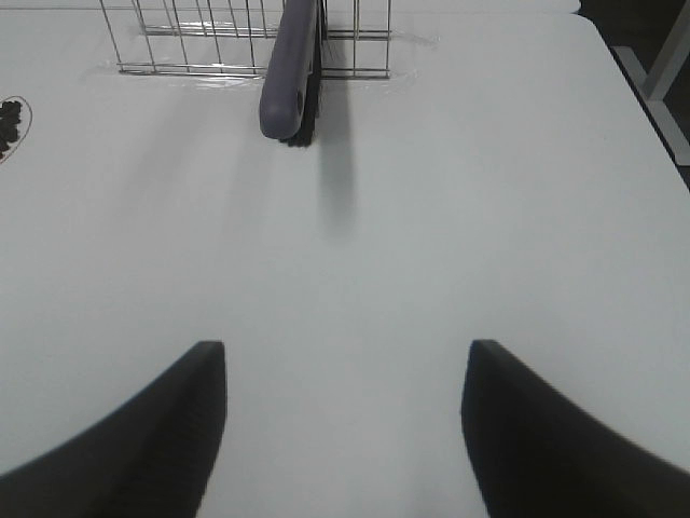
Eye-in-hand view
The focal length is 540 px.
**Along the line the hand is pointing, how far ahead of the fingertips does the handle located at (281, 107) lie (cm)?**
25.5 cm

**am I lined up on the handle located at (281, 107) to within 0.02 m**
no

